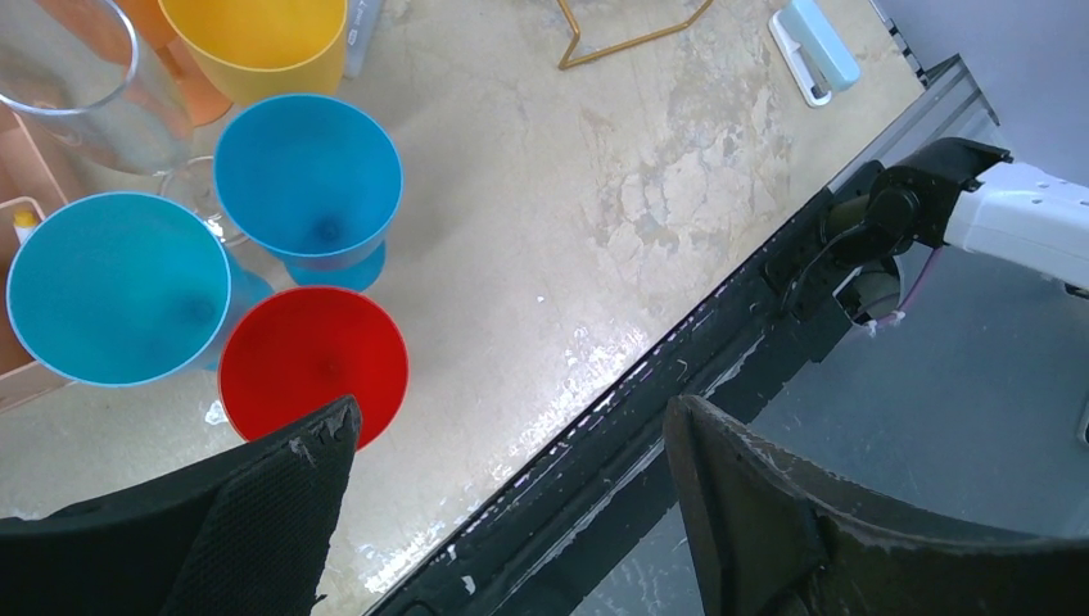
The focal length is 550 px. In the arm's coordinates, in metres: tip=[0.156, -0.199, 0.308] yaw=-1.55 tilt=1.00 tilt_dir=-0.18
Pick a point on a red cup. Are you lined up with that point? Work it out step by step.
Red cup: at (315, 349)
Where the gripper would land if it went straight down: (426, 394)
Error right in the picture ≈ -0.075 m
Error up in the picture ≈ 0.029 m
Picture right, in the arm's axes = (cos(yaw), sin(yaw)) = (cos(-1.55), sin(-1.55)) = (0.021, -1.000)
Picture up, in the arm's axes = (-sin(yaw), cos(yaw)) = (1.000, 0.021)
Move = error right × picture right + error up × picture up = -0.075 × (0.021, -1.000) + 0.029 × (1.000, 0.021) = (0.027, 0.076) m
Goal = tip + move = (0.156, -0.199) + (0.027, 0.076) = (0.183, -0.123) m
Length of the move = √(0.027² + 0.076²) = 0.081 m
Lined up (within 0.02 m)? 0.081 ≥ 0.02, so no
